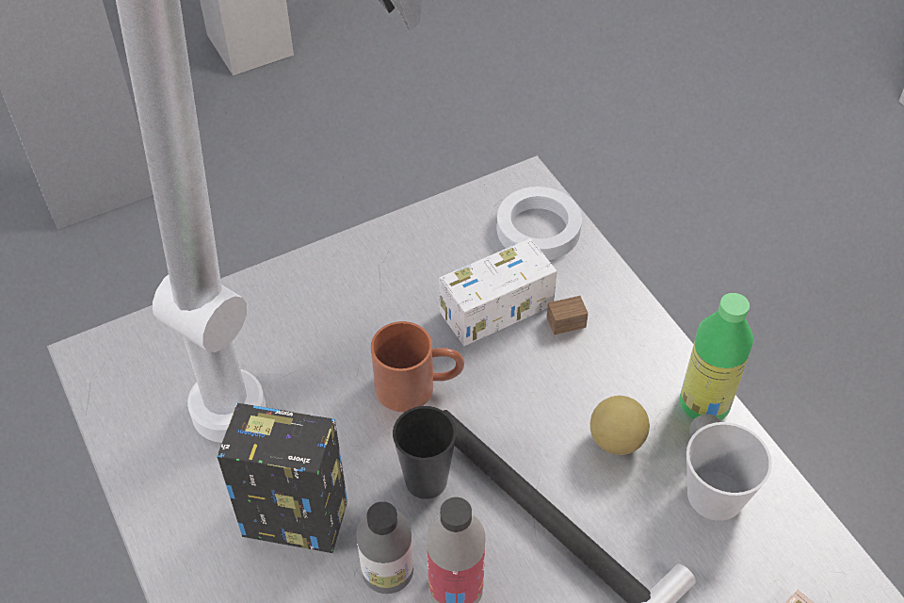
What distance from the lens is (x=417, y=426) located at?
1246 millimetres

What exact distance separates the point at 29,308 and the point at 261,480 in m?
1.517

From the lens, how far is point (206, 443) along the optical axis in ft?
4.320

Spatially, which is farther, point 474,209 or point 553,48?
point 553,48

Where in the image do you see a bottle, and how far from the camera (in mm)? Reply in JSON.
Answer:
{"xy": [456, 554], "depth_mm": 1091}

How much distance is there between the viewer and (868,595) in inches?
47.18

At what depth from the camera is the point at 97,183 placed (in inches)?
100.69

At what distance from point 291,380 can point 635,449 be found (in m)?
0.413

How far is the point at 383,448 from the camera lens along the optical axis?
1.311 meters

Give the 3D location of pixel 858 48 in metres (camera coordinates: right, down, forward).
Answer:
(1.060, -0.659, 2.990)

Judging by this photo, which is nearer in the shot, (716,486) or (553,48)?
(716,486)

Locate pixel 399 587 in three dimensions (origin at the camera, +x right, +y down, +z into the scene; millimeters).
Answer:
(-55, 299, 1198)

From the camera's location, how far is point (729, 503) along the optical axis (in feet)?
3.952

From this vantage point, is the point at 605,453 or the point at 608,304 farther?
the point at 608,304

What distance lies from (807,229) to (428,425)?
1.611m

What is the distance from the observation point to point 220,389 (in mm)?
1261

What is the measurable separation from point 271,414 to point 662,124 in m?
1.891

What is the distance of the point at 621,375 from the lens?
54.10 inches
